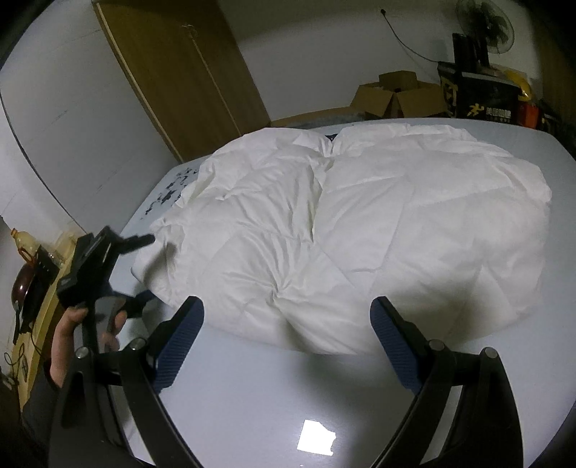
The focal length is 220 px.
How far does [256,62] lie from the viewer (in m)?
1.259

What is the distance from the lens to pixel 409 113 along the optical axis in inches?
33.54

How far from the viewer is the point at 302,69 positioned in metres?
1.253

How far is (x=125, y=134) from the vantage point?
1.645 feet

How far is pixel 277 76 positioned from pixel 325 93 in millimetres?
386

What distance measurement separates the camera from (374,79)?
3.873ft

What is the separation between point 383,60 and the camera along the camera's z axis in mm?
1046

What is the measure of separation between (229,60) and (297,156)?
1300 mm

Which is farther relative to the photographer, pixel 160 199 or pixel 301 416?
pixel 160 199

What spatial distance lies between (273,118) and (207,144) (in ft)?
3.146

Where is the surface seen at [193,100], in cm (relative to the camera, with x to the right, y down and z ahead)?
(-40.9, -61.0, 79.4)

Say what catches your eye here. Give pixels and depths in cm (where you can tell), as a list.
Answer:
- bottle (21, 239)
- large white padded garment (360, 223)
- pan (25, 288)
- black box (482, 97)
- brown wardrobe (179, 72): 68.9 cm
- fan (482, 18)

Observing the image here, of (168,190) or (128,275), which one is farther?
(168,190)

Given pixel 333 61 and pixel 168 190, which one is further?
pixel 333 61

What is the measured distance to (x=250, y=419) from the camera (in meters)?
0.134

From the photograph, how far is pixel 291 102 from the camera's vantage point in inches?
58.59

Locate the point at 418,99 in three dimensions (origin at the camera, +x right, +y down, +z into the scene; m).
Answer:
(0.692, -0.716, 0.825)

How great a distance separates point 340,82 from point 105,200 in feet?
5.175
